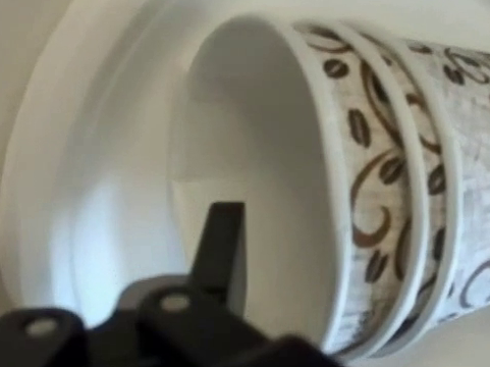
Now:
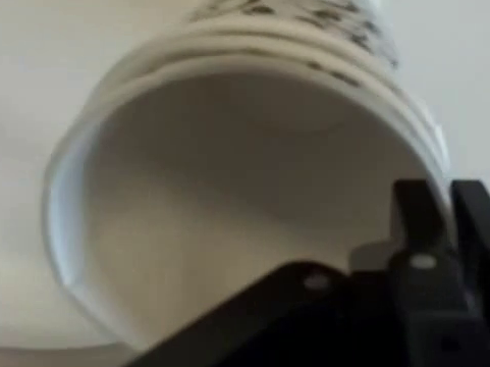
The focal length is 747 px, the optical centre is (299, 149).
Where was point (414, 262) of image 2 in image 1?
on the gripper
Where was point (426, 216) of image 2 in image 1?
on the gripper
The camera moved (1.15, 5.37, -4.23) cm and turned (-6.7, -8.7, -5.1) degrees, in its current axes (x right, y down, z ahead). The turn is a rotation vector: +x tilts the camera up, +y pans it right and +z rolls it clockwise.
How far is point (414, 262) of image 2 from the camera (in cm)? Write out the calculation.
Same point in image 1: it moves with the camera, so can't triangulate
Depth ~ 12.6 cm
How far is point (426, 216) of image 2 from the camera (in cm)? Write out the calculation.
Same point in image 1: it moves with the camera, so can't triangulate
Depth ~ 14.8 cm
